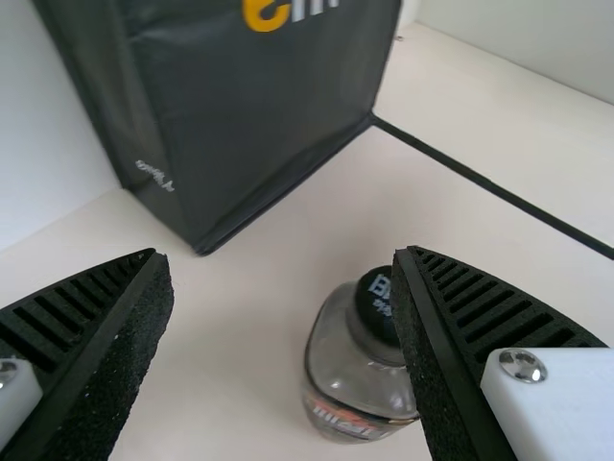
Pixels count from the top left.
Query: Camera-wise, the spot at (47, 24) or the spot at (426, 72), which is closer? Answer in a sentence.
Result: Out of the spot at (47, 24) and the spot at (426, 72), closest to the camera is the spot at (47, 24).
Query: Which of the spot at (571, 226) and the spot at (223, 216) is the camera farther from? Answer in a sentence.
Result: Given the spot at (571, 226) and the spot at (223, 216), the farther one from the lens is the spot at (571, 226).
Query: From where this photo was taken, how far away is the spot at (254, 108) in inches? Answer in a sentence.
Result: In this image, the depth of the spot at (254, 108) is roughly 11.4 inches.
Query: Checking: how far is the spot at (245, 204) from my camera right now in inches? Answer in a sentence.
Result: The depth of the spot at (245, 204) is 14.3 inches.
Query: What's the range from the camera to the spot at (218, 122) in inches? Answer in a sentence.
Result: Relative to the camera, the spot at (218, 122) sits at a depth of 10.7 inches.
